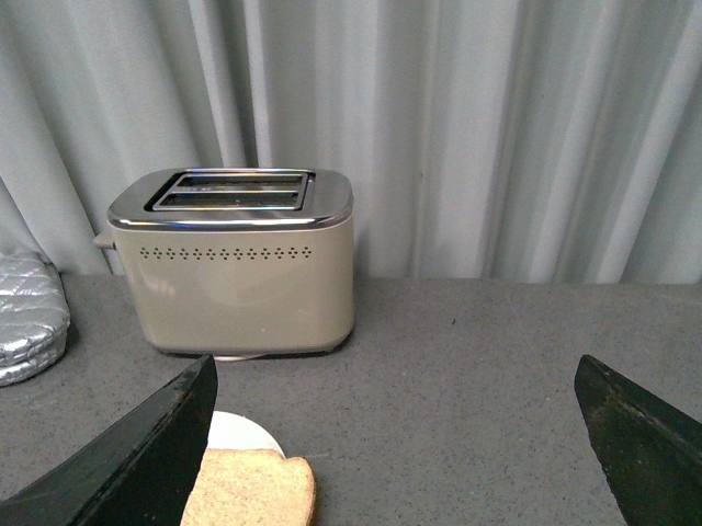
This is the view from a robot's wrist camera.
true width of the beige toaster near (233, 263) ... 23.8 cm.
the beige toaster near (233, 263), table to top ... 18.6 cm.
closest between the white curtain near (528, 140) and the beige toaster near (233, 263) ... The beige toaster.
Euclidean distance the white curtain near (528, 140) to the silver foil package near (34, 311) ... 66.6 cm.
